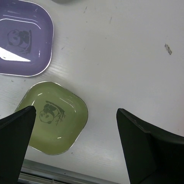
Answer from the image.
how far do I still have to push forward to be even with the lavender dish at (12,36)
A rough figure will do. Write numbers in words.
two hundred eight millimetres

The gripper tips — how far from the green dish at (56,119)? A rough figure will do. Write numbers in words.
two hundred fourteen millimetres

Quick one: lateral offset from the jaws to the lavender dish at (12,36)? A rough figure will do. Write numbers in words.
left one hundred thirty-nine millimetres

